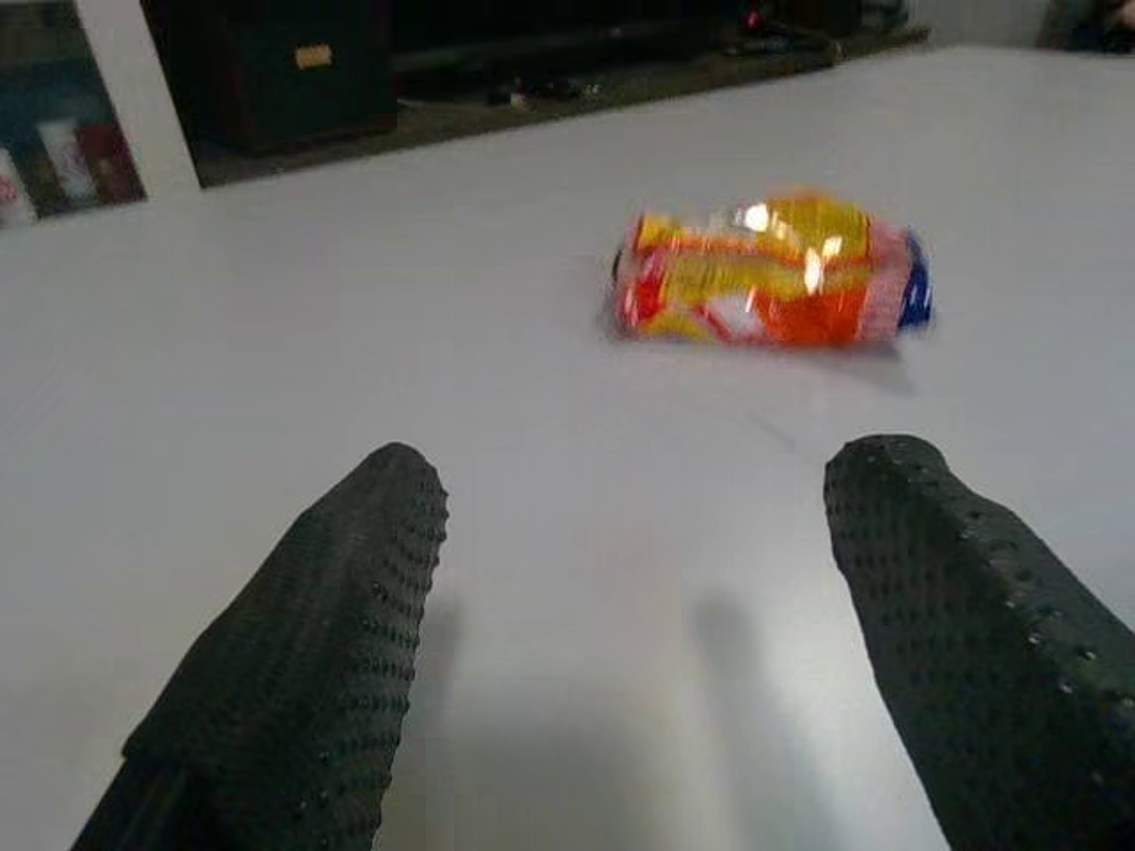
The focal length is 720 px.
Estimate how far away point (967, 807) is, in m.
0.068
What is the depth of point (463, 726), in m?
0.145
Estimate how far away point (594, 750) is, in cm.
14.0
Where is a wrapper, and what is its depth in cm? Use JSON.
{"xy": [798, 270], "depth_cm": 28.4}
